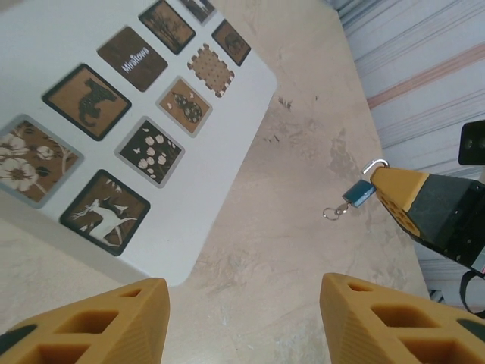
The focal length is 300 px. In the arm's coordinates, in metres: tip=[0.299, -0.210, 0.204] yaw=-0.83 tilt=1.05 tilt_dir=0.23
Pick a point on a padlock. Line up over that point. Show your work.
Padlock: pixel (358, 192)
Spot straight below the gripper: (123, 294)
Error right in the picture ≈ 0.178 m
Error up in the picture ≈ 0.089 m
Picture right, in the arm's axes = (cos(yaw), sin(yaw)) = (cos(-0.83), sin(-0.83)) = (0.675, -0.738)
Picture up, in the arm's axes = (-sin(yaw), cos(yaw)) = (0.738, 0.675)
Move = error right × picture right + error up × picture up = 0.178 × (0.675, -0.738) + 0.089 × (0.738, 0.675) = (0.186, -0.071) m
Goal = tip + move = (0.299, -0.210) + (0.186, -0.071) = (0.485, -0.281) m
Distance to move = √(0.186² + (-0.071)²) = 0.199 m
Lined up already (within 0.02 m)? 0.199 ≥ 0.02, so no
